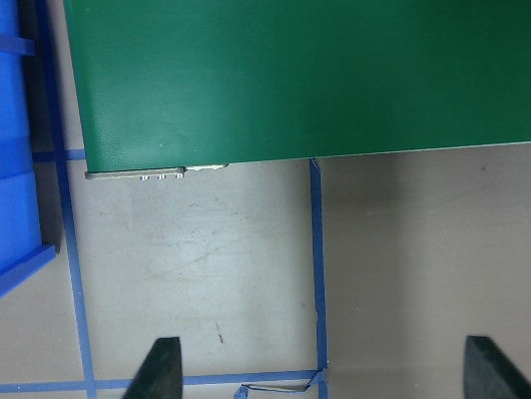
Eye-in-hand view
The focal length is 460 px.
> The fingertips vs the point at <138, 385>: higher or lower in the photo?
higher
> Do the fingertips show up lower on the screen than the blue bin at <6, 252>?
yes
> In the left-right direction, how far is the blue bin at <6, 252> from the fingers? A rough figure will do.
left 25 cm
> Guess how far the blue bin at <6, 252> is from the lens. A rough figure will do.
roughly 38 cm
